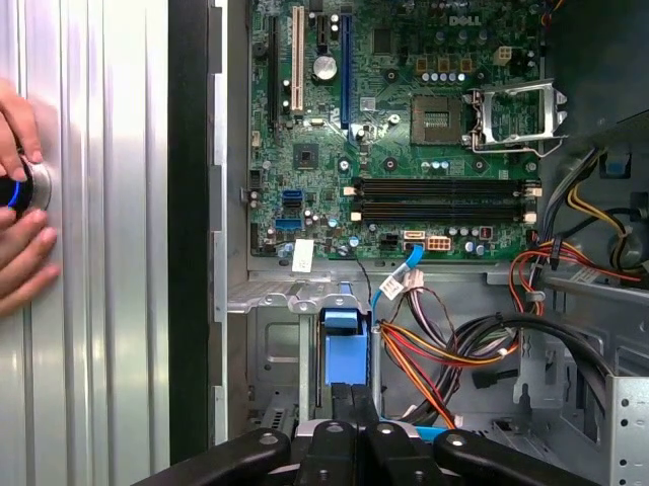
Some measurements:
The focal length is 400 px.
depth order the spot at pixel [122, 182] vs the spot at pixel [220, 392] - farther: The spot at pixel [122, 182].
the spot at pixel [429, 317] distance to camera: 0.350 metres.
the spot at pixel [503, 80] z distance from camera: 0.332 metres.
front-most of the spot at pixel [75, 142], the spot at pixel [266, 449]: The spot at pixel [266, 449].
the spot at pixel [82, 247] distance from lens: 0.369 metres.
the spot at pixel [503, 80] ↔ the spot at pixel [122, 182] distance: 0.346 metres.
